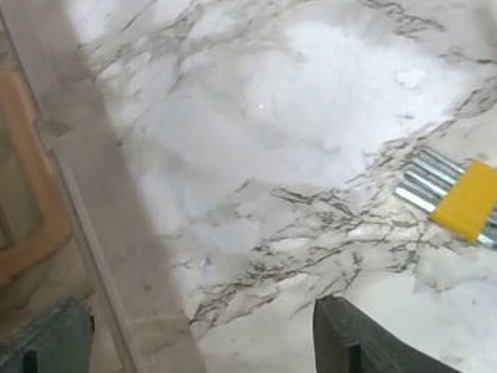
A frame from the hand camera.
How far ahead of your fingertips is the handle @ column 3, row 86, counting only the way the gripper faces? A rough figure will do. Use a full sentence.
The handle @ column 3, row 86 lies ahead of the gripper tips, along the gripper axis, by 8 in.

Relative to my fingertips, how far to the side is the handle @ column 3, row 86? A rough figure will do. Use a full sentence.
Measured sideways from the fingers, the position of the handle @ column 3, row 86 is 5 in left.

